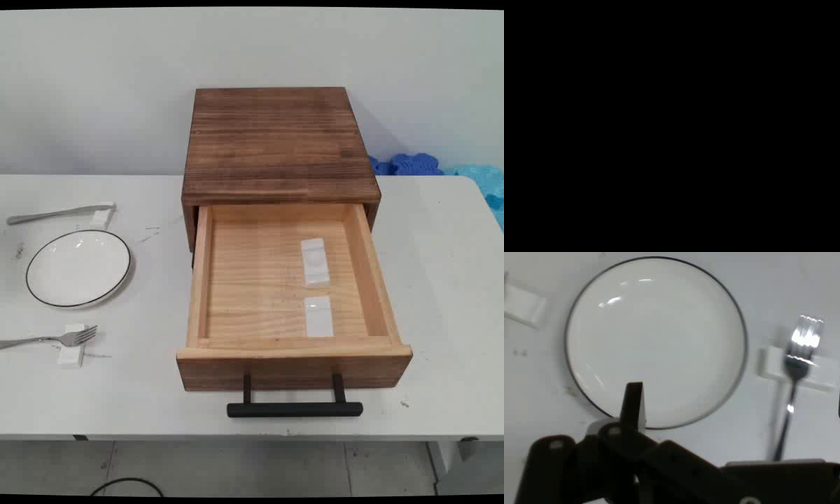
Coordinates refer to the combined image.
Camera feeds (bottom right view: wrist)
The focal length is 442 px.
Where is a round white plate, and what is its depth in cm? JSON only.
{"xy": [656, 342], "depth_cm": 46.8}
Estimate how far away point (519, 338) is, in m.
0.468
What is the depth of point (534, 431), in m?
0.438
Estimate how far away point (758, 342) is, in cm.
48.0
